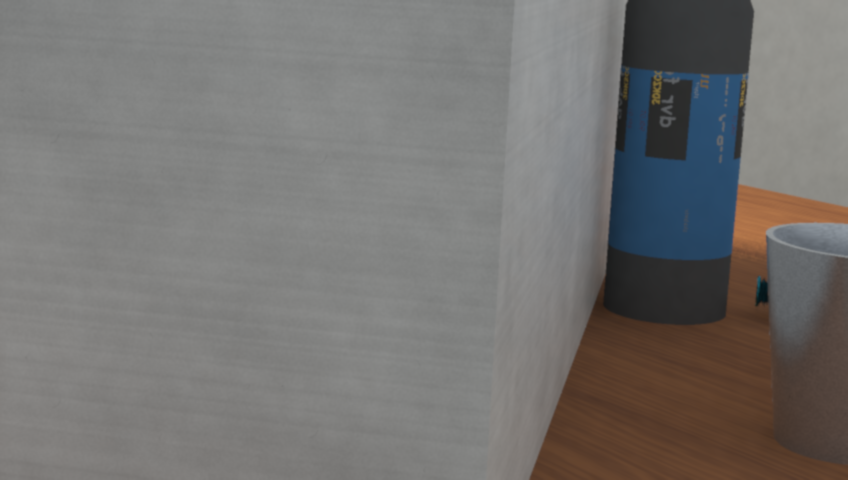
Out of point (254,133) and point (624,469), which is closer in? point (254,133)
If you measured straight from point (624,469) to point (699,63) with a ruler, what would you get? 29.9 cm
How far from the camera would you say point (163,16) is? 44.5 cm
